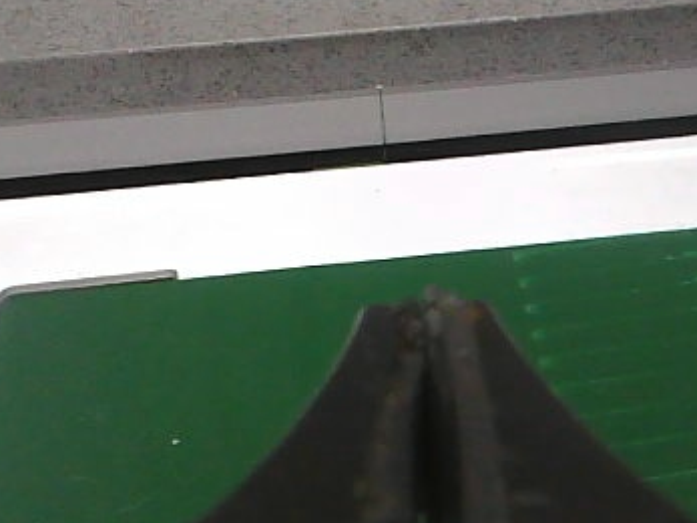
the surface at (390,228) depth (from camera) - 0.57 meters
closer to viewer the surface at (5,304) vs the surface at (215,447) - The surface at (215,447)
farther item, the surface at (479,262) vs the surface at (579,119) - The surface at (579,119)
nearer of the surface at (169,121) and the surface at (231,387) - The surface at (231,387)
